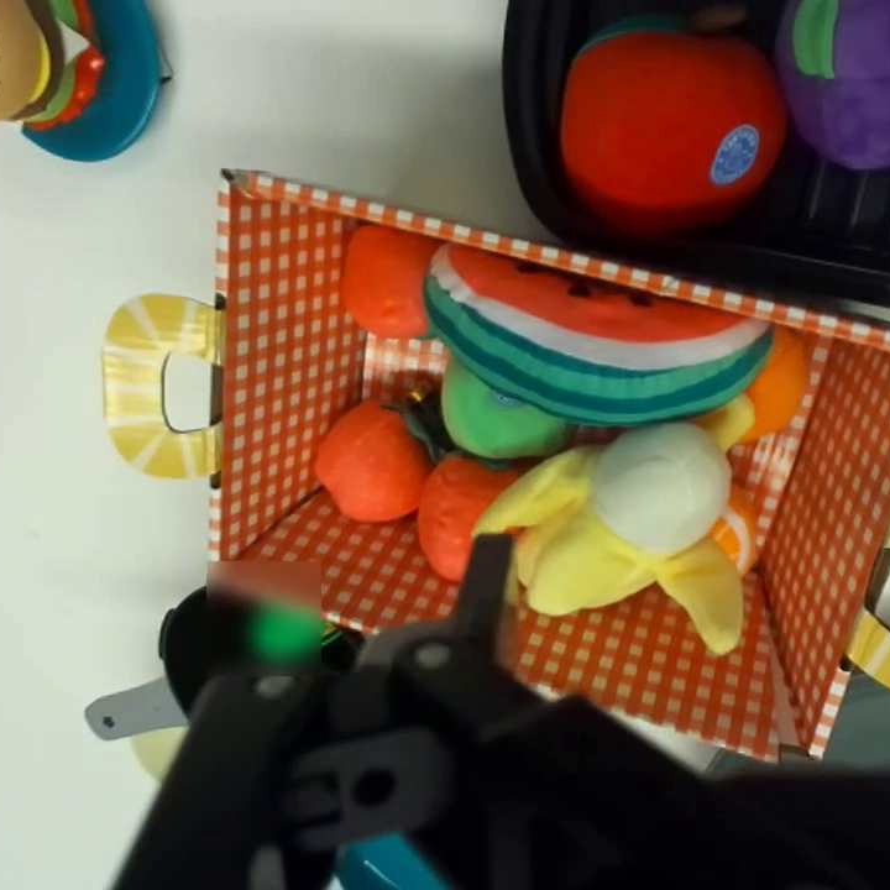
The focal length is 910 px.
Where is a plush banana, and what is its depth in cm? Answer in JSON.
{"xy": [640, 544], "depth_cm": 35.6}
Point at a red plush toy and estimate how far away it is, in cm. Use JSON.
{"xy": [671, 130], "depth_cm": 31.4}
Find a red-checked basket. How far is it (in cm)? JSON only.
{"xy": [860, 481], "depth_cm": 34.4}
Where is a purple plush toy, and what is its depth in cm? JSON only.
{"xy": [880, 80], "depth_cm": 30.4}
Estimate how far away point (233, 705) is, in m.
0.10
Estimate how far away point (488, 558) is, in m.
0.15
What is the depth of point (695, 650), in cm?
40.4
